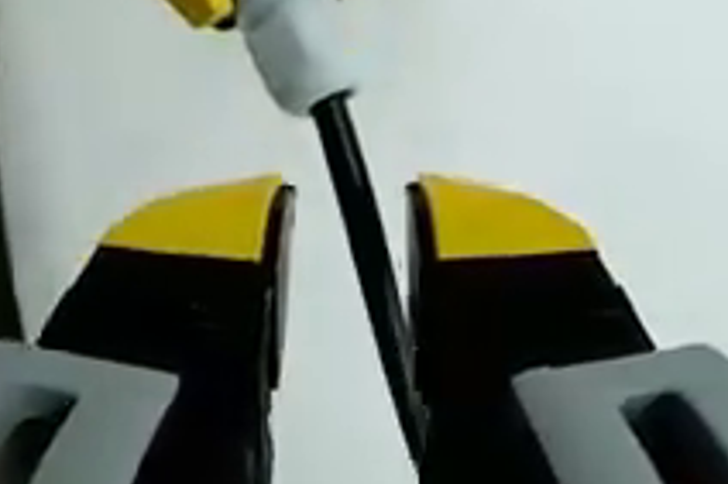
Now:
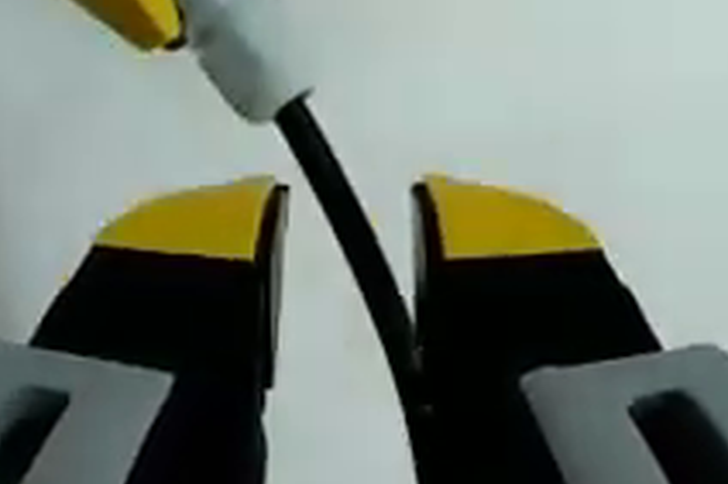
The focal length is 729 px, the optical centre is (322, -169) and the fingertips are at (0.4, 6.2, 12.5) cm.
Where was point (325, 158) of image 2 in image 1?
[351, 155]
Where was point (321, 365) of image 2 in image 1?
[341, 374]
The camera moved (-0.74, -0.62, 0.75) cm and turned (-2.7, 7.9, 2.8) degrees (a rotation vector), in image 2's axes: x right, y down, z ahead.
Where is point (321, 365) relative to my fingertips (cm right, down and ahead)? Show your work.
In image 1: (341, 374)
Lens distortion: too large to triangulate
Estimated depth ≈ 22.8 cm
Right of the camera ≈ 0.0 cm
Down from the camera ≈ 20.8 cm
Offset = (right, down, depth) - fingertips = (0.0, 20.8, 22.8) - (0.4, 6.2, 12.5) = (-0.4, 14.6, 10.3) cm
Between the fingers? no
